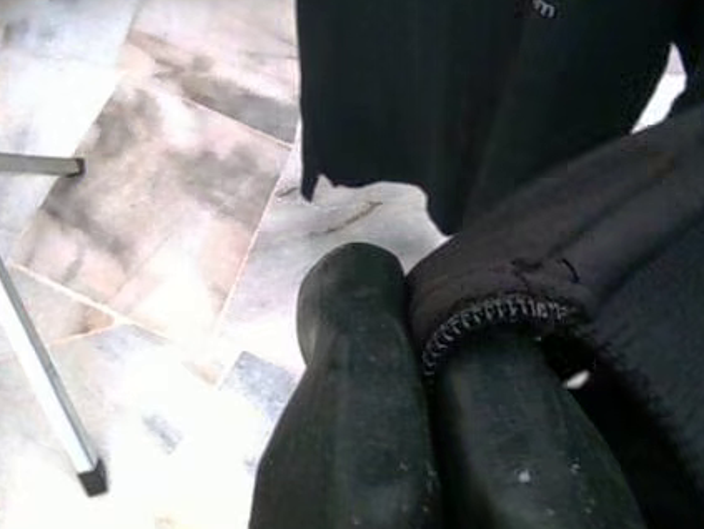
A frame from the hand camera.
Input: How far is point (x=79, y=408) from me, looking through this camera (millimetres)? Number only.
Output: 830
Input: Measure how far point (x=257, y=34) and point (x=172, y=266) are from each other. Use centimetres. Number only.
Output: 45
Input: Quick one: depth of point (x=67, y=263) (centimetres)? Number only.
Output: 92
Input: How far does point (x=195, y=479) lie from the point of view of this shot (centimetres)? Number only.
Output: 79
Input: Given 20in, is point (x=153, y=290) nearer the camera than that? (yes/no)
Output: No.
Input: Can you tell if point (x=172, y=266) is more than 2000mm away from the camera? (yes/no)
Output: No.
